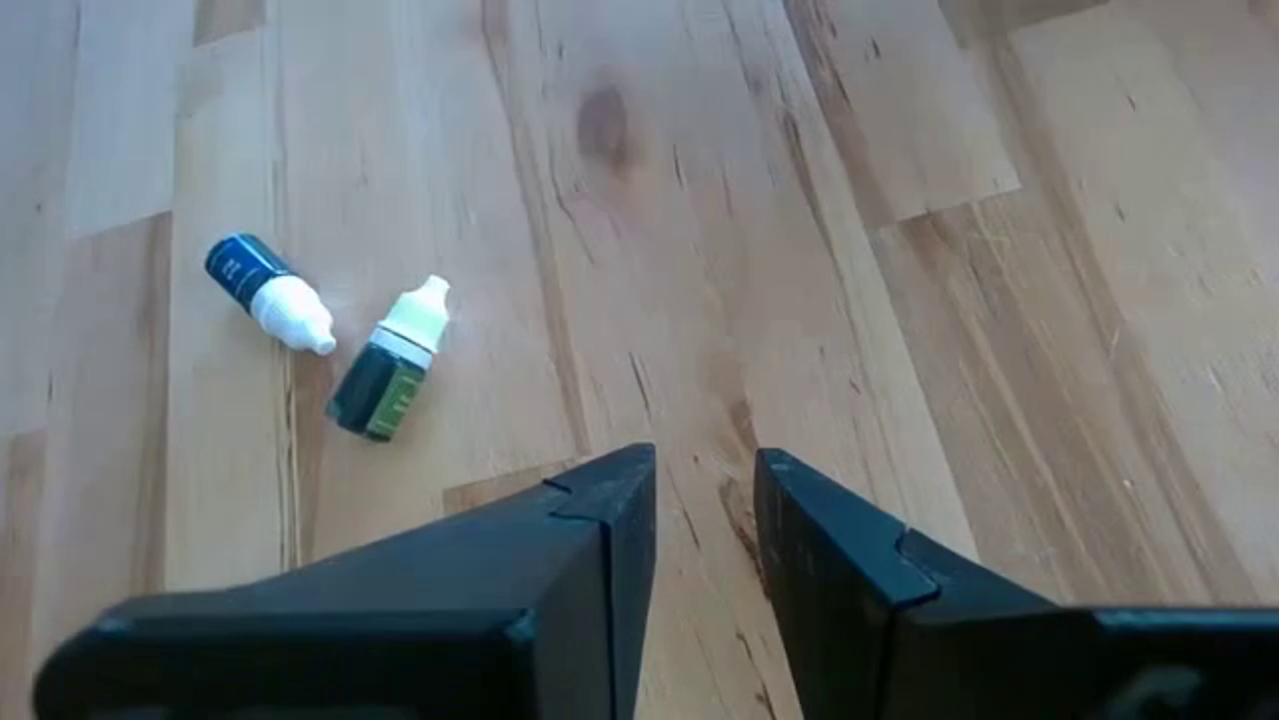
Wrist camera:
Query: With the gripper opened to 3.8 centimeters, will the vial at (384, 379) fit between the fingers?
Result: yes
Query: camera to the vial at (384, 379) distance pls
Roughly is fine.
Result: 0.18 meters
